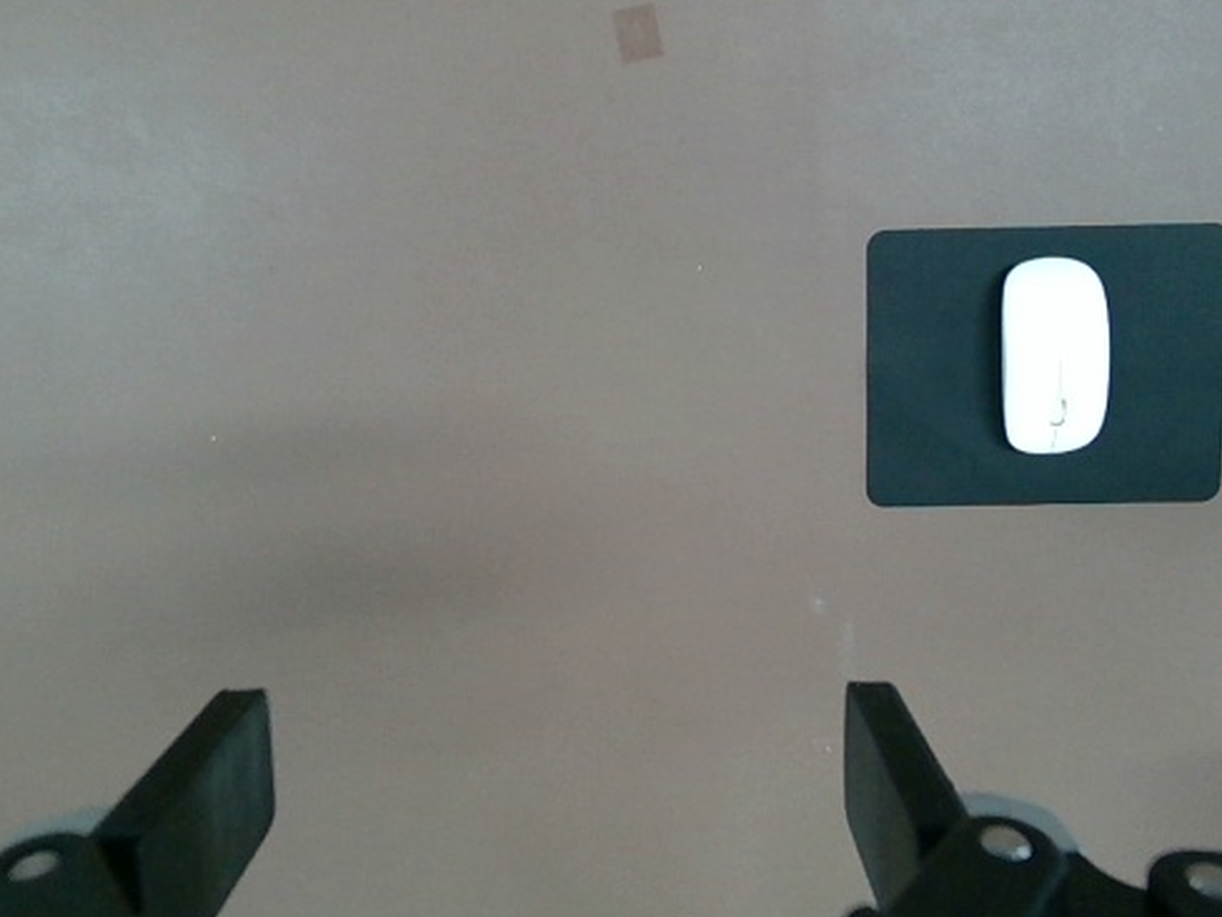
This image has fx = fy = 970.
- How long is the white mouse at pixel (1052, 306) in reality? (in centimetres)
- roughly 11.0 cm
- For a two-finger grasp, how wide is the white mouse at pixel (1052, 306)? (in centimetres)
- roughly 5.8 cm
